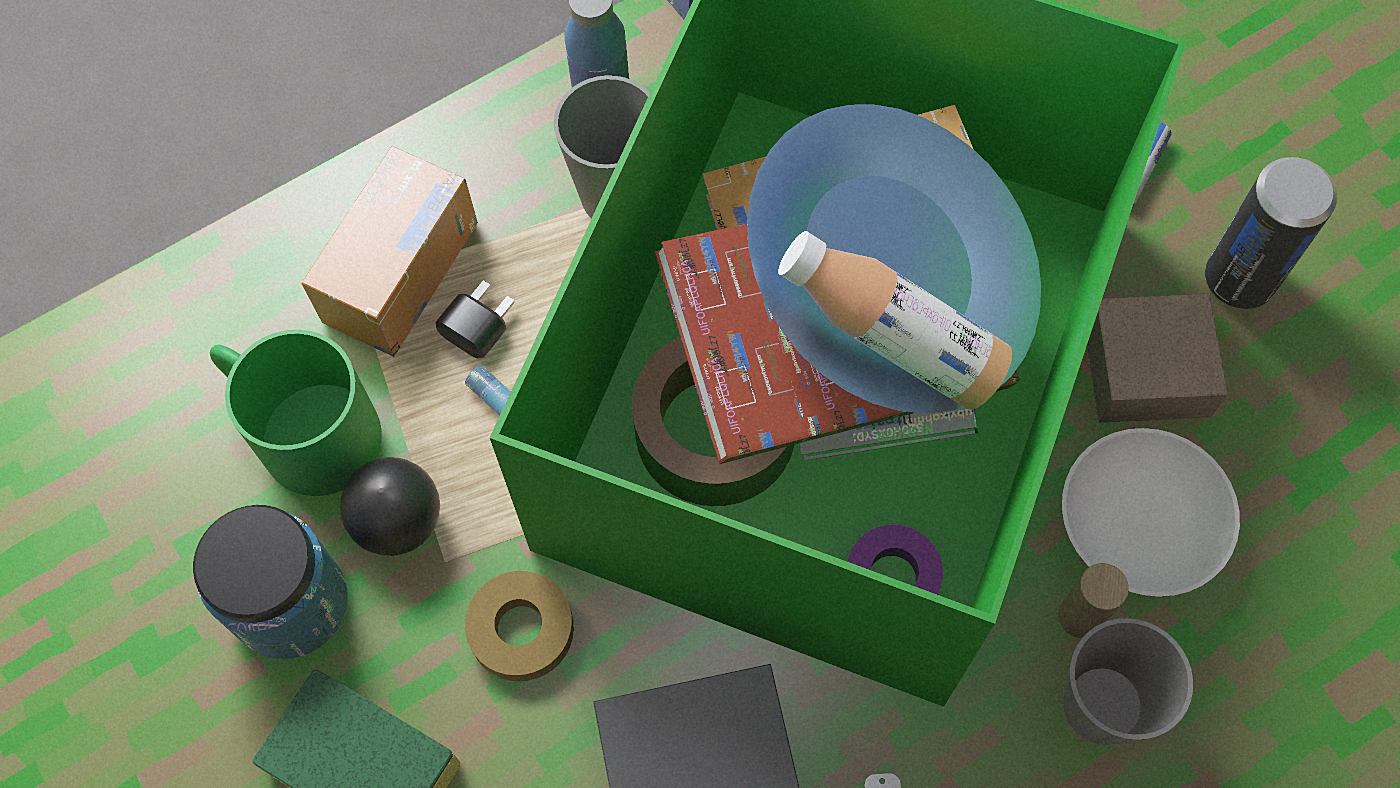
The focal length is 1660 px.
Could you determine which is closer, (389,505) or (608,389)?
(389,505)

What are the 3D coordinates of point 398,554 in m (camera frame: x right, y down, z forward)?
(-0.203, 0.108, 1.117)

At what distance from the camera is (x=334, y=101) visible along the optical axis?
7.336 ft

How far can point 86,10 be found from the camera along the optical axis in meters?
2.296

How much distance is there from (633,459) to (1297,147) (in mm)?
561

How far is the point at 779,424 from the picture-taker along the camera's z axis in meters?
1.023

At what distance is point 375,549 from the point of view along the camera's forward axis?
3.625 feet

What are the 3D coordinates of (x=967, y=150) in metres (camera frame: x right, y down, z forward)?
(0.176, -0.160, 1.091)

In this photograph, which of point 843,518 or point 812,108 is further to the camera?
point 812,108

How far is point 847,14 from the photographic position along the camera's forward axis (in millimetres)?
1138

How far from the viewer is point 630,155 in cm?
101.6

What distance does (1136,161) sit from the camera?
104.3 cm

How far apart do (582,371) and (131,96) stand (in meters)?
1.397

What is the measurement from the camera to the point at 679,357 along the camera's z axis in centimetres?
114.3

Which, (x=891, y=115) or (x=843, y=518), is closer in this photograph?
(x=891, y=115)

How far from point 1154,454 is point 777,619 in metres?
0.298

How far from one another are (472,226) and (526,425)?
284 millimetres

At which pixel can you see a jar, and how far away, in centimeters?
(270, 581), 103.1 centimeters
